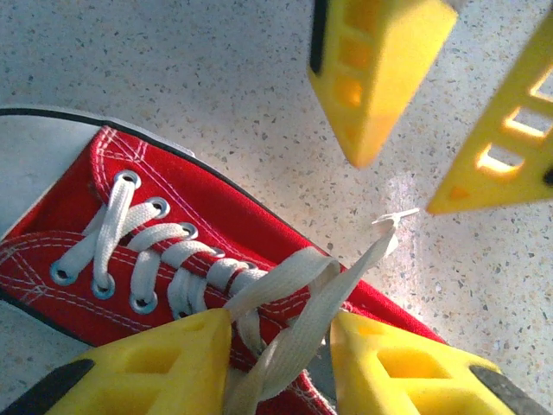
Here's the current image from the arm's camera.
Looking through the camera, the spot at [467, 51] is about 22.9 cm away.
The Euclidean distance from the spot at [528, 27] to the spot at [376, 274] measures 22.2 cm.
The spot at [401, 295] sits 17.6 cm from the camera.
